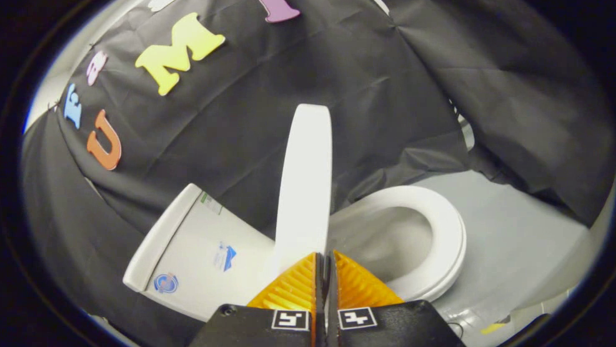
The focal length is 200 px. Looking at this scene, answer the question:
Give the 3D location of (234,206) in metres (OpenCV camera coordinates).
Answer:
(-0.412, 0.210, 1.059)

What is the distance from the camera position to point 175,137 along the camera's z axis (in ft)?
2.67

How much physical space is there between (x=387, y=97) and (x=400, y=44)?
0.32 metres

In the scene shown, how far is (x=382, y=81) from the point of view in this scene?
79.7cm

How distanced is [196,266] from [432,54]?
0.97 meters

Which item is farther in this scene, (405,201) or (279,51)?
(279,51)

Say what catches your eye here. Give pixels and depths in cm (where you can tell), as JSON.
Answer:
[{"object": "white tank", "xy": [198, 253], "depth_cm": 33.7}, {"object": "bowl", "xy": [385, 247]}, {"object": "white toilet lid", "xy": [305, 184]}, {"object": "white seat ring", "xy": [448, 241]}]

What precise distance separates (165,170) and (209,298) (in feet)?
2.93

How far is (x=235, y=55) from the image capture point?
0.68m

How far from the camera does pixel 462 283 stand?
1.281 feet

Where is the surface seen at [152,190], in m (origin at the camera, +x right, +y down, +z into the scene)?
(-0.923, 0.110, 0.909)

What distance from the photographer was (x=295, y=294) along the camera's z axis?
8.7 centimetres

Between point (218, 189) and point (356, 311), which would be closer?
point (356, 311)

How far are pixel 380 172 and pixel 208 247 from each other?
96.0cm

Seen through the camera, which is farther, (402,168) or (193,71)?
(402,168)

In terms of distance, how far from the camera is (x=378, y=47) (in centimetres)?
66.9

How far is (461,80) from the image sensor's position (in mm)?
452

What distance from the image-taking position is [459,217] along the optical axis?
285 millimetres
